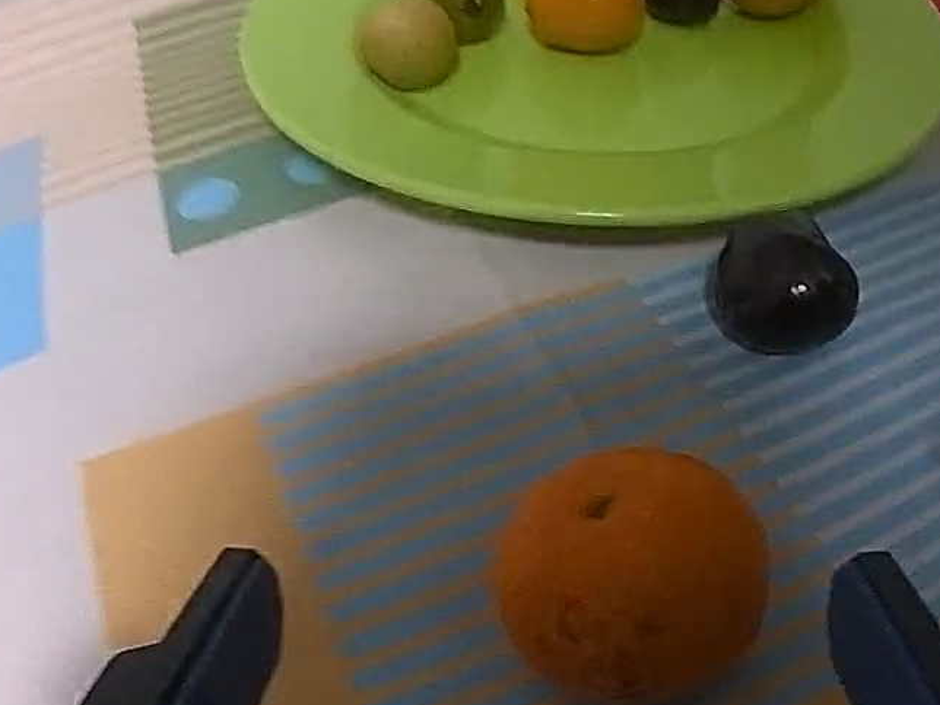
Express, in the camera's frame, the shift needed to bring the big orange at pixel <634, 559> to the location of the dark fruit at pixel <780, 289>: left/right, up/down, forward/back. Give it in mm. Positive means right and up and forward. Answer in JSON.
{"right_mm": 34, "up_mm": 40, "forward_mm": 55}
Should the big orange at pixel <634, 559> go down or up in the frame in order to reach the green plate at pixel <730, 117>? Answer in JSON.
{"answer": "up"}
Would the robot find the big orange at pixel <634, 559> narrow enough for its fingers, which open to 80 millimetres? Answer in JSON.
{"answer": true}
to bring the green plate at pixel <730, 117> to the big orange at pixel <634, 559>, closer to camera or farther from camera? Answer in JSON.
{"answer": "closer"}
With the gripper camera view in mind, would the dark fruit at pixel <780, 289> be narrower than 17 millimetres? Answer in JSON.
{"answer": false}
